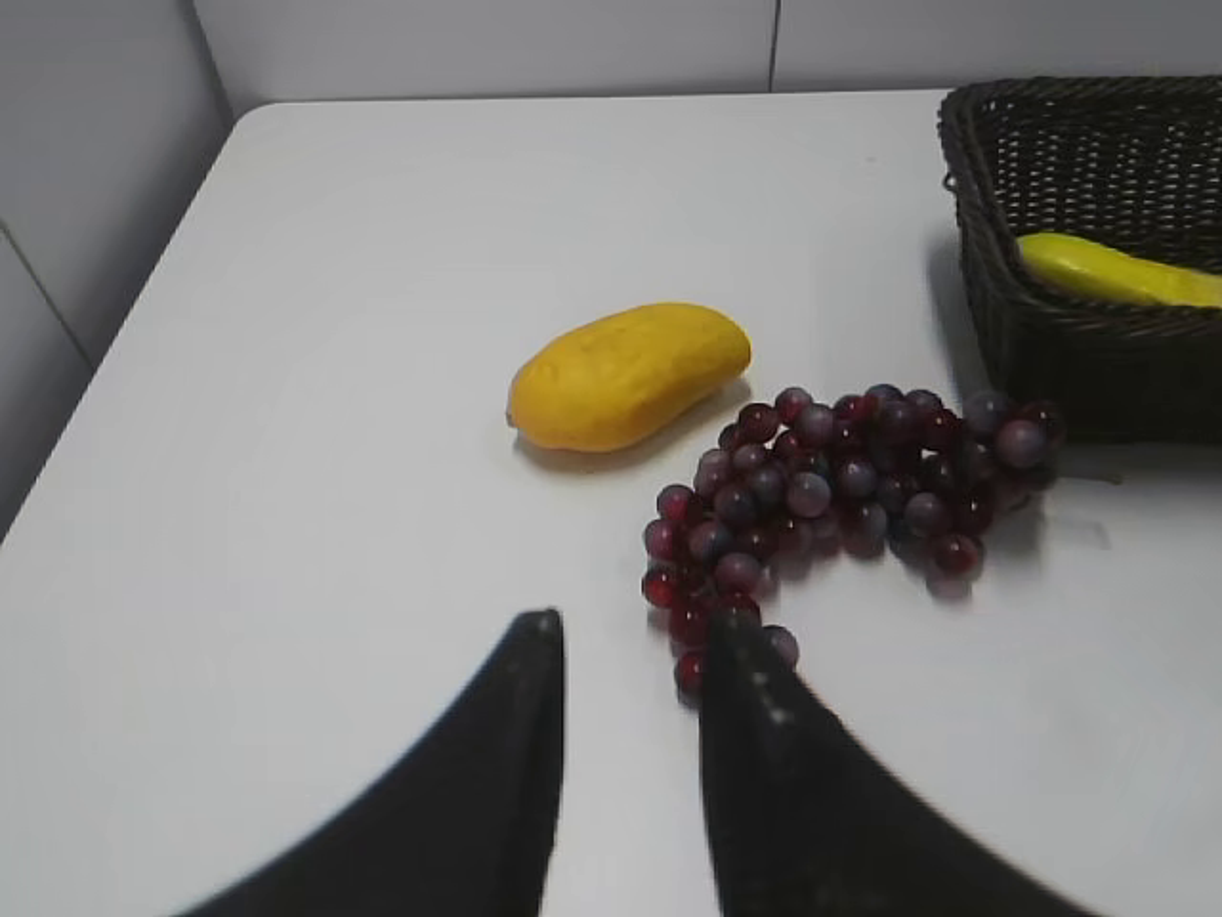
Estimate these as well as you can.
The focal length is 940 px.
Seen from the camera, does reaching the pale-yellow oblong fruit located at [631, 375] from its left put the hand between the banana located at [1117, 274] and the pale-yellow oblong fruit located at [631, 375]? no
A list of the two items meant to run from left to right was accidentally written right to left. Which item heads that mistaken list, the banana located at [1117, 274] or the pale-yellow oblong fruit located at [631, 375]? the banana
